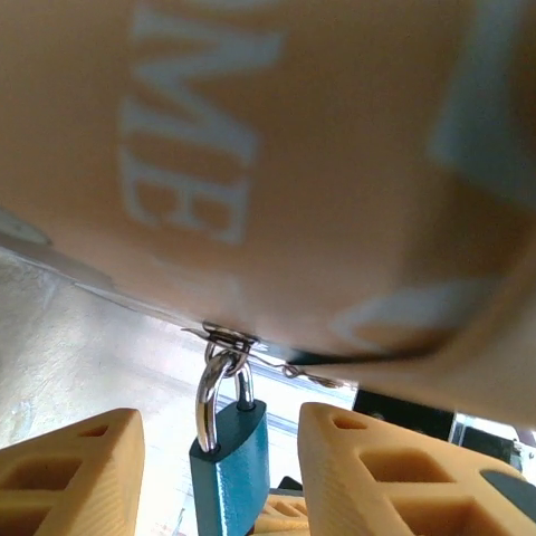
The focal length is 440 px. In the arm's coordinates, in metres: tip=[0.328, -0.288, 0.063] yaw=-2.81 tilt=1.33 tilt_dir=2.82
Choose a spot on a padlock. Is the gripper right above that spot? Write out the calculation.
Padlock: at (233, 463)
Where the gripper would land: (217, 424)
Error right in the picture ≈ -0.006 m (measured parallel to the ground, though from here the point appears right of the landing spot)
Error up in the picture ≈ -0.001 m
Picture right, in the arm's axes = (cos(yaw), sin(yaw)) = (cos(-2.81), sin(-2.81)) = (-0.946, -0.326)
Picture up, in the arm's axes = (-sin(yaw), cos(yaw)) = (0.326, -0.946)
Move = error right × picture right + error up × picture up = -0.006 × (-0.946, -0.326) + (-0.001) × (0.326, -0.946) = (0.005, 0.003) m
Target = tip + move = (0.328, -0.288) + (0.005, 0.003) = (0.333, -0.285) m
Distance to move = √(0.005² + 0.003²) = 0.006 m
Lined up (within 0.02 m)? 0.006 < 0.02, so yes
